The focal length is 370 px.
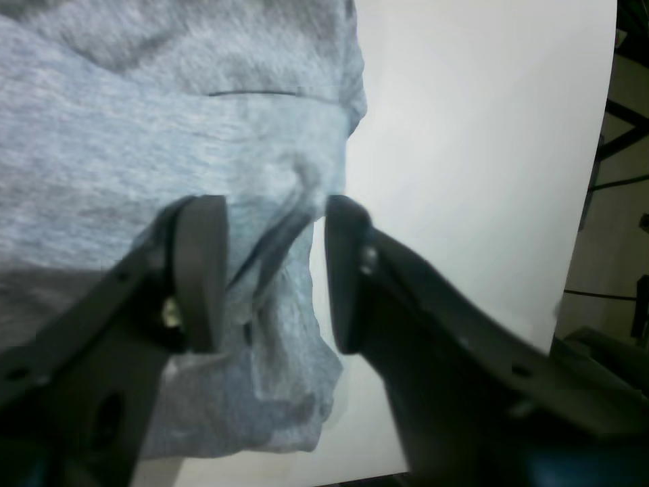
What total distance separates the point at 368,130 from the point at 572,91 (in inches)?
7.79

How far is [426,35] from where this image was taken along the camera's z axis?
241 millimetres

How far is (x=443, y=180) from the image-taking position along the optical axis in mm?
260

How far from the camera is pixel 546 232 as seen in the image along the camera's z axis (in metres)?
0.32

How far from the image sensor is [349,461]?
259mm

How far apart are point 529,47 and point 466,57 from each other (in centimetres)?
6.4

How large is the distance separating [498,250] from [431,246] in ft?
0.22

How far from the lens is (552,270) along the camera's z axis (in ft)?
1.07

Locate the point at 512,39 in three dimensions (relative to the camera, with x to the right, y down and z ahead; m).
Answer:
(0.134, -0.146, 0.275)

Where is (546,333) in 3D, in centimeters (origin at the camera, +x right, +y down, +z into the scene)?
(19.2, 7.8, 33.6)

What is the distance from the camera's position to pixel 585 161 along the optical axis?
1.071ft

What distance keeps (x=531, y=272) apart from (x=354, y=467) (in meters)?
0.20

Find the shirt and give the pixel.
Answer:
[275,251]

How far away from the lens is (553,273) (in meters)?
0.33

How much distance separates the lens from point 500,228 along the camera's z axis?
291 mm
